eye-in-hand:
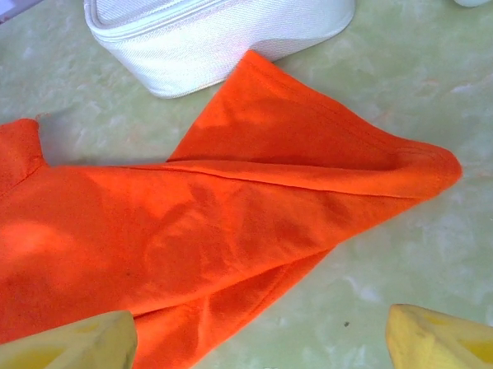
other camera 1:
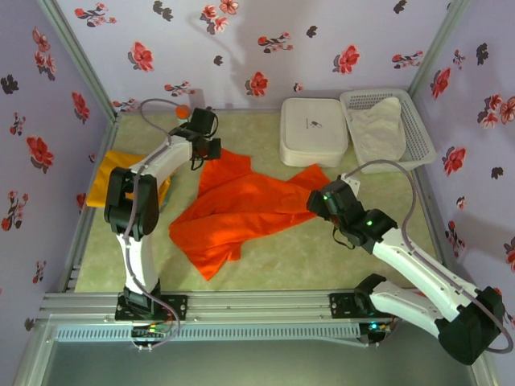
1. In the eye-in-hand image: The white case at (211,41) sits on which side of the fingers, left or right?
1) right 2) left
2
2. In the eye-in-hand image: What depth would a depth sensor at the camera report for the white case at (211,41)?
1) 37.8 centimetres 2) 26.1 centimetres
2
